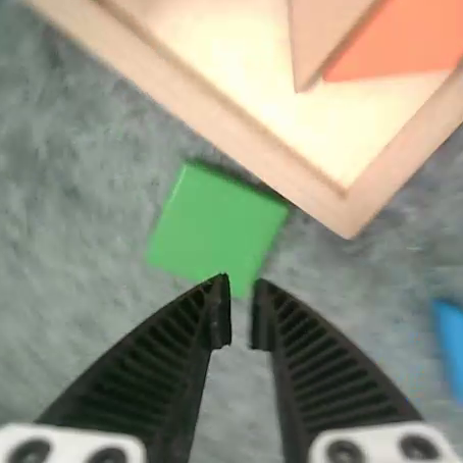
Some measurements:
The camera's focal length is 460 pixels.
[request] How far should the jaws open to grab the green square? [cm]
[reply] around 3.5 cm
